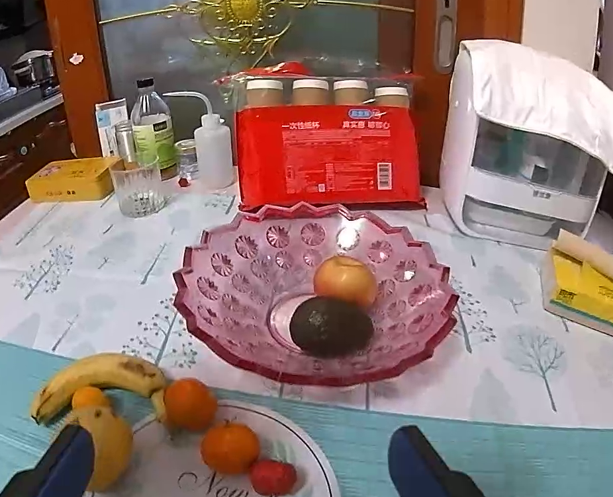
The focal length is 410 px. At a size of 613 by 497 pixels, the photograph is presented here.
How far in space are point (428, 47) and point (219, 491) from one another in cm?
71.8

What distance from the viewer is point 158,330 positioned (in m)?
0.41

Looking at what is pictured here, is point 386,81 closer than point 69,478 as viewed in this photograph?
No

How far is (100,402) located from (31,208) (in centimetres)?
54.8

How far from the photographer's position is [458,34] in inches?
23.88

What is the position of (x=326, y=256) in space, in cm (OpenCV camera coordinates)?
(2.5, 1.0, 49.2)

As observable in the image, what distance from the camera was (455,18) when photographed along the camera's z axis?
59.2 centimetres

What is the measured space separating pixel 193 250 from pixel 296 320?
13.3 centimetres

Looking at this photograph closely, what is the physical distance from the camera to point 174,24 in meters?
0.67

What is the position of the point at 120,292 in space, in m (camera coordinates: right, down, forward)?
(-0.226, 0.050, 0.456)

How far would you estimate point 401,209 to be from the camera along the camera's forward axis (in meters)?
0.66

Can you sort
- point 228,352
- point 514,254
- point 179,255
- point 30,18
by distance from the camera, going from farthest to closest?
1. point 30,18
2. point 514,254
3. point 179,255
4. point 228,352

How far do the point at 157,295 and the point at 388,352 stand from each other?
27.5 cm

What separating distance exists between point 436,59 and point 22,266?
760 mm

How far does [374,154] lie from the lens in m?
0.60

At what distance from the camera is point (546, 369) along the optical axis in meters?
0.39

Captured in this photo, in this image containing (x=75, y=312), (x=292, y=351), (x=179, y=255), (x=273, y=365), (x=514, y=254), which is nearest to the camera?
(x=273, y=365)

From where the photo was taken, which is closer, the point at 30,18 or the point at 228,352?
the point at 228,352

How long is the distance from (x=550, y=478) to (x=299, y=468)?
238 millimetres

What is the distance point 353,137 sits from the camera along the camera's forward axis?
1.934ft

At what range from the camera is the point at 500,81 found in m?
0.46

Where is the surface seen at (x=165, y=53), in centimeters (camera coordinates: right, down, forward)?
(-25.8, -39.9, 70.6)

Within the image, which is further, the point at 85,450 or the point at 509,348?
the point at 509,348
